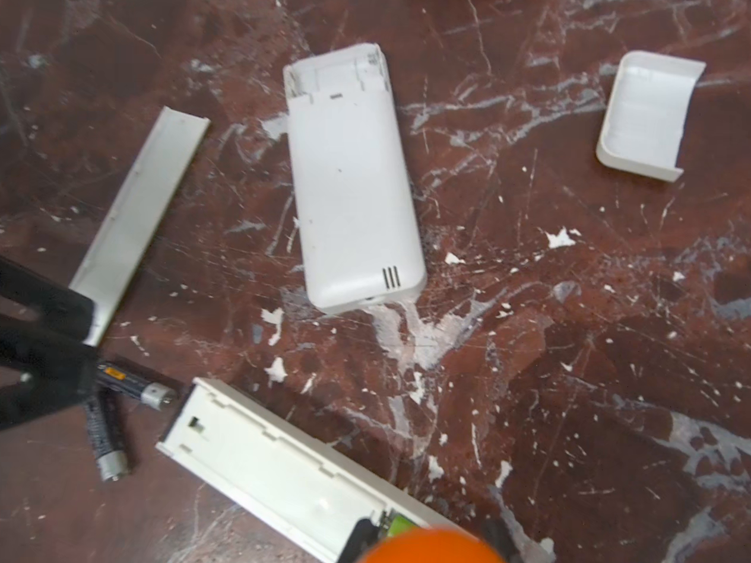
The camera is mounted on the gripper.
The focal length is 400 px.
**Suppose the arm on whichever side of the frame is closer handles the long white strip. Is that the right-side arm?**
no

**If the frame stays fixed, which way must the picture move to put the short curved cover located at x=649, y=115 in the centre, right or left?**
left

